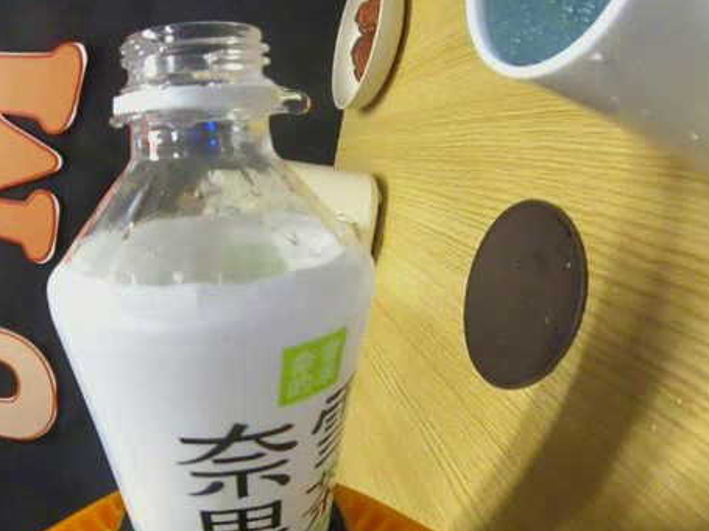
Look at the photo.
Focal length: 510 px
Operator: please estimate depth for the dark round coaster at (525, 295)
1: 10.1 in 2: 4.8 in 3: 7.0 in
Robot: 1
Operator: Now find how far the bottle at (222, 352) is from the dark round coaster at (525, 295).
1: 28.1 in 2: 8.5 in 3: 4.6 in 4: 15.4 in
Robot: 2
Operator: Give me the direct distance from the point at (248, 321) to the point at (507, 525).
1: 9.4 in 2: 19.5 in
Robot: 1
